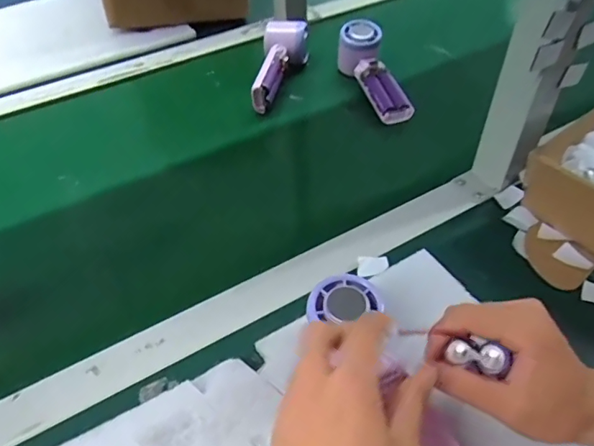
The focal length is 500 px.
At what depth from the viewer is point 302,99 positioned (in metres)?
0.75

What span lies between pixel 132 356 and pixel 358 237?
22.8cm

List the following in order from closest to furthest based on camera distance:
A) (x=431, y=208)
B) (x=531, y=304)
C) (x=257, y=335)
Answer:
1. (x=531, y=304)
2. (x=257, y=335)
3. (x=431, y=208)

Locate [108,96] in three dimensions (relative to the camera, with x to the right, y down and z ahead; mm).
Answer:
(-222, -149, 586)

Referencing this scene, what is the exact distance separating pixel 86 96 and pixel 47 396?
34.7 centimetres

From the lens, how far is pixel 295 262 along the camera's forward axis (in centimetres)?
46.7

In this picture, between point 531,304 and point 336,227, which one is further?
point 336,227

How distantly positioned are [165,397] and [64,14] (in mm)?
629

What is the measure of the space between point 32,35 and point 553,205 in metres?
0.76

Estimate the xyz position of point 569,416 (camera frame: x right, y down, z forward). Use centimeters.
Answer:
(15.7, 11.2, 28.8)

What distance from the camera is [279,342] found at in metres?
0.40

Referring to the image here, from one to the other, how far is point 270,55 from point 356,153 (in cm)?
18.9

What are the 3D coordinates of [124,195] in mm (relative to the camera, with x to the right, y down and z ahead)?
(-202, -32, 581)

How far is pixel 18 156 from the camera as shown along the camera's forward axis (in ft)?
1.80

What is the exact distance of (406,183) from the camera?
728mm

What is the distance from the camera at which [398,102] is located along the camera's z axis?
0.61 m

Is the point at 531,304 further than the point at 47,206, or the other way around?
the point at 47,206

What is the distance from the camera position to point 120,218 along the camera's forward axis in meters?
0.58

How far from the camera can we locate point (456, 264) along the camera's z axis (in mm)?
438

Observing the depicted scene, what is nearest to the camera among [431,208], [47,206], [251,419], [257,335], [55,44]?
[251,419]

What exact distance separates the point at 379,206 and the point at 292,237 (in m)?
0.28

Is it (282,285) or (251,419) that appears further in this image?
(282,285)

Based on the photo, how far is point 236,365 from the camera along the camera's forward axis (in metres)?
0.38
